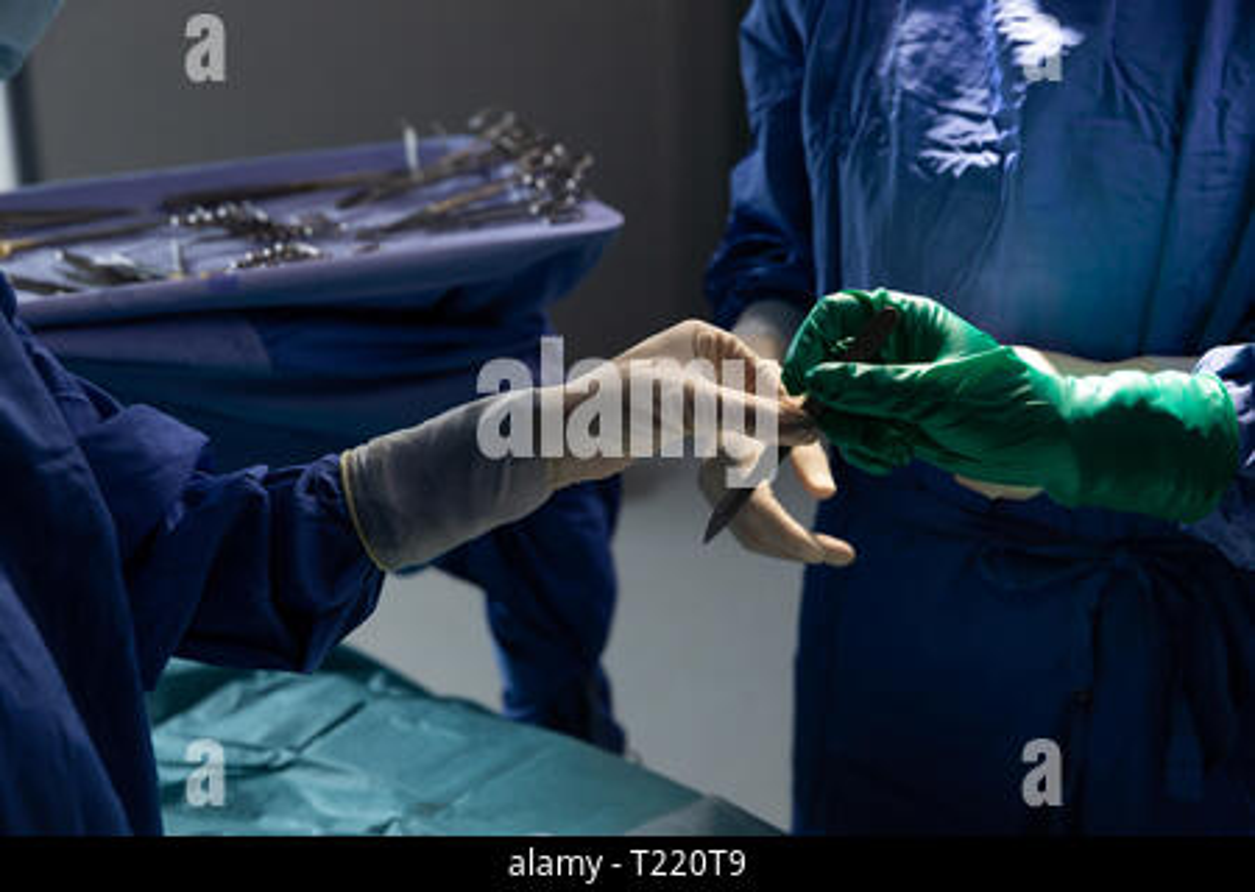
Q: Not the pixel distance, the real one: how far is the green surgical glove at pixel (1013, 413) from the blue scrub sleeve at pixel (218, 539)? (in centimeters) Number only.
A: 40.7
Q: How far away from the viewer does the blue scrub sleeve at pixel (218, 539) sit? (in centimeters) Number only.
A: 106.2
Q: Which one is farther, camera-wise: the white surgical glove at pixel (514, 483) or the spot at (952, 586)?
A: spot at (952, 586)
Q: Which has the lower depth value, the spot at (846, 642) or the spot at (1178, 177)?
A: spot at (1178, 177)
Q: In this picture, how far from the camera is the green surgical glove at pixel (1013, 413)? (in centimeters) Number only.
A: 105.8
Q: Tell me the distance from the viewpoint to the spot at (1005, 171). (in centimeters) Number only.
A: 116.9
